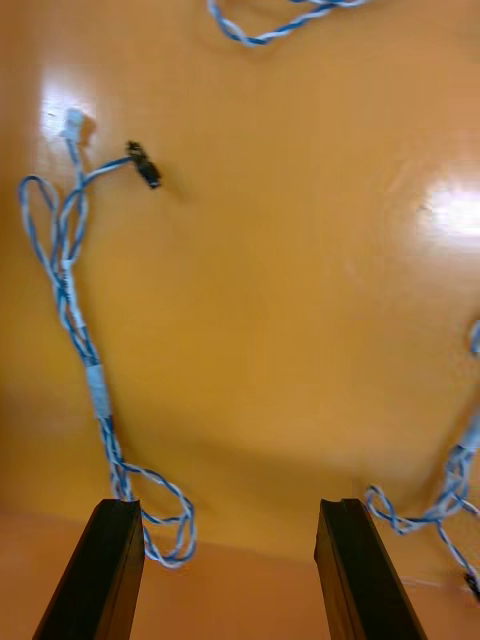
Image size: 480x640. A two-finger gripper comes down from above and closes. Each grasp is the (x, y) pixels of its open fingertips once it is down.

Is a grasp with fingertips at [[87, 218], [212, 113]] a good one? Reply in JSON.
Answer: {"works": true}

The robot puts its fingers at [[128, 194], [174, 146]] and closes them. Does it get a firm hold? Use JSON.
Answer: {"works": true}

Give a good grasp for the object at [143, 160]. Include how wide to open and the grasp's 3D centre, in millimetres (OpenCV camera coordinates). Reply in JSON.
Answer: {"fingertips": [[114, 193], [182, 139]], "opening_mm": 28, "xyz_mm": [-26, -48, 124]}

